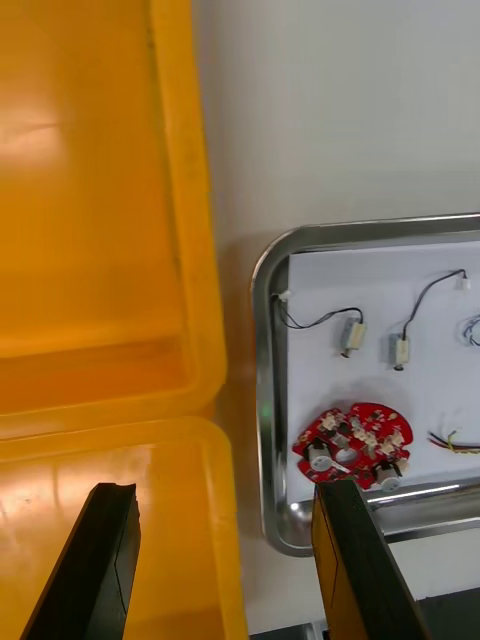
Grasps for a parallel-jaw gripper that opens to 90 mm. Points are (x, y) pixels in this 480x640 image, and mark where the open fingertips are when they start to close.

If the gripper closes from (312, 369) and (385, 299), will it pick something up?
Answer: Yes

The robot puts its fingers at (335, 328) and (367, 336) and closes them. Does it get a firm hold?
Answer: Yes

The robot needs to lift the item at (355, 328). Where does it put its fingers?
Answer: [[329, 333], [369, 340]]

